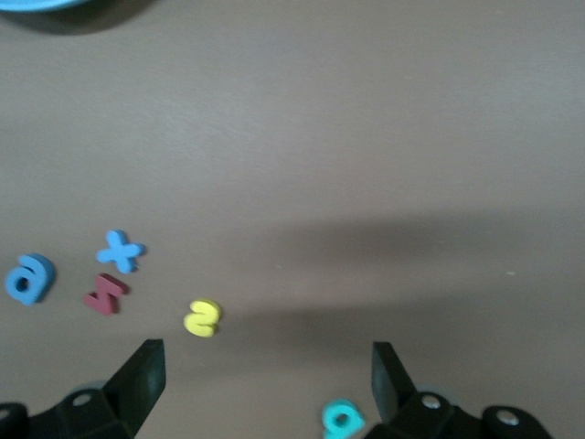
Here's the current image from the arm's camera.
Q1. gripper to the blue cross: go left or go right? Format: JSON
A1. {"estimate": "left"}

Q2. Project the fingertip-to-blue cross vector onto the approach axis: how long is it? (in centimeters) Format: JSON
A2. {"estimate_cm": 8.3}

